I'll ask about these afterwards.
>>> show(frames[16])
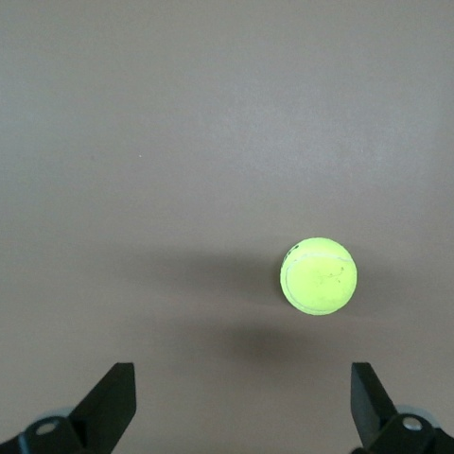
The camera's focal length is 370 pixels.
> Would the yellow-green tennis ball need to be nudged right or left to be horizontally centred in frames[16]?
left
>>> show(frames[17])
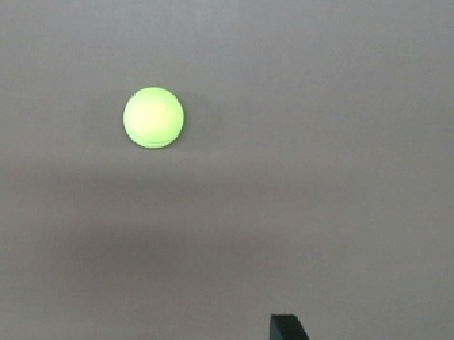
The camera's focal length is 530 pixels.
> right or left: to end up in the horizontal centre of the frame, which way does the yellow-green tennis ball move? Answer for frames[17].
right
